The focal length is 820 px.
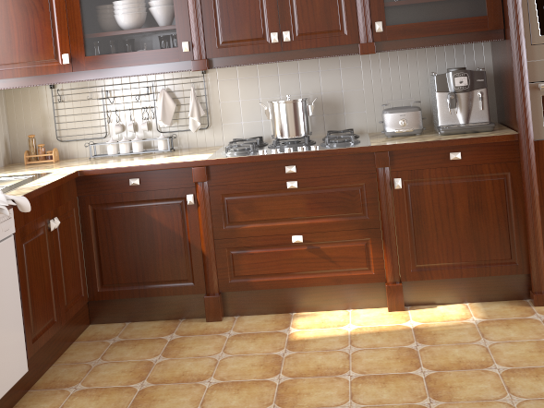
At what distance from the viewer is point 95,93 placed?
4.66 metres

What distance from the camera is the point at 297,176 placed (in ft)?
13.3

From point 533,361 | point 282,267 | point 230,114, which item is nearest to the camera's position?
point 533,361

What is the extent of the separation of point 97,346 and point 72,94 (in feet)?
4.88

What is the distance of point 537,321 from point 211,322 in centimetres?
153

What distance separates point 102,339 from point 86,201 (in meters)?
0.68

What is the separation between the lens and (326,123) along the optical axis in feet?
15.0

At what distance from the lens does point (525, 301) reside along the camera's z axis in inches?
160

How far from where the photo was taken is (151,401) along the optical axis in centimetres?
331

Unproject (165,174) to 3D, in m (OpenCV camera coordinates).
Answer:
(-0.54, -0.15, 4.12)

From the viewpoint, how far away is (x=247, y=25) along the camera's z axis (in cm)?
406

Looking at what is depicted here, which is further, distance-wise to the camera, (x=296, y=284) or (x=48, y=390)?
(x=296, y=284)

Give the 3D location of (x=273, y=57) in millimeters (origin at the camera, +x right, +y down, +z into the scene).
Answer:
(11, -740, 4094)

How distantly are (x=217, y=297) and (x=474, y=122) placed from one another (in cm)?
156

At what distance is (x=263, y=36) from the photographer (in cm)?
406

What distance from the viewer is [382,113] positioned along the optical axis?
422 cm

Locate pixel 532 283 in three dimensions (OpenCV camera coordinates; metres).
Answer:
(1.23, 0.37, 4.00)

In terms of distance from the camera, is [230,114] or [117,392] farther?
[230,114]

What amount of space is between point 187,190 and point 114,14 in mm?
988

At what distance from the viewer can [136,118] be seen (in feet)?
15.3

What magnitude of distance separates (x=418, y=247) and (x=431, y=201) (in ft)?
0.77

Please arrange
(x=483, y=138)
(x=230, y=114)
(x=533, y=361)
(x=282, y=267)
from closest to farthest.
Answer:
(x=533, y=361)
(x=483, y=138)
(x=282, y=267)
(x=230, y=114)

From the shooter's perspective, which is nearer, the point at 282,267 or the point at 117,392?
the point at 117,392
